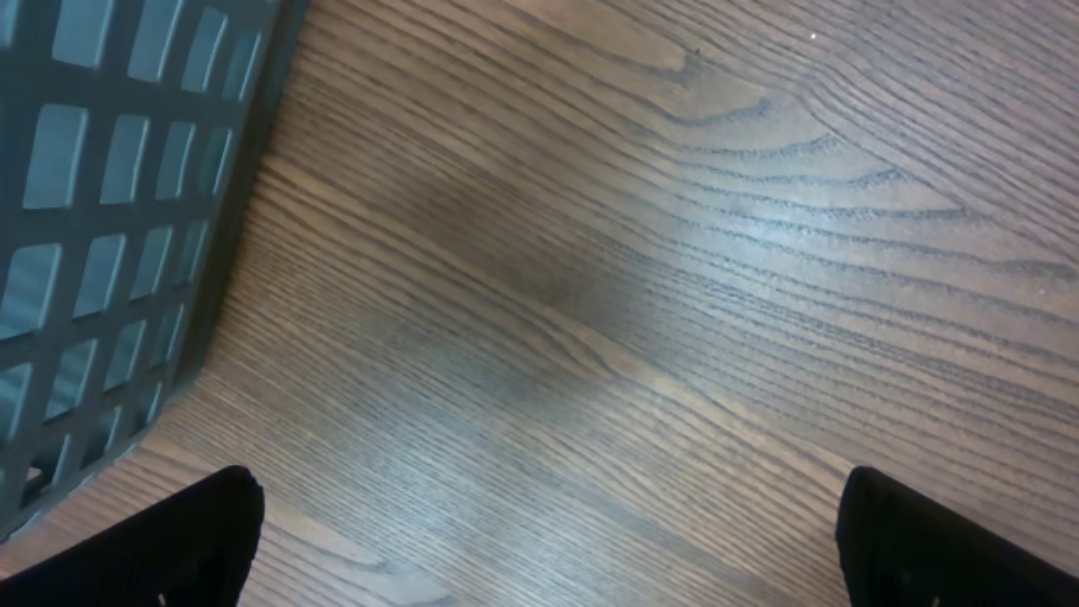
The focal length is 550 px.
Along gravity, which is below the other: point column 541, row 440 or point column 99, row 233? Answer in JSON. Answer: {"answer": "point column 541, row 440"}
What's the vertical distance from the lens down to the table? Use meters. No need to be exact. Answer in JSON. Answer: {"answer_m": 0.25}
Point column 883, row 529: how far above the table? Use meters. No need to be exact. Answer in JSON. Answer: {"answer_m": 0.17}
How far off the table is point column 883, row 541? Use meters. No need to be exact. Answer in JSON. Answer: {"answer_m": 0.17}
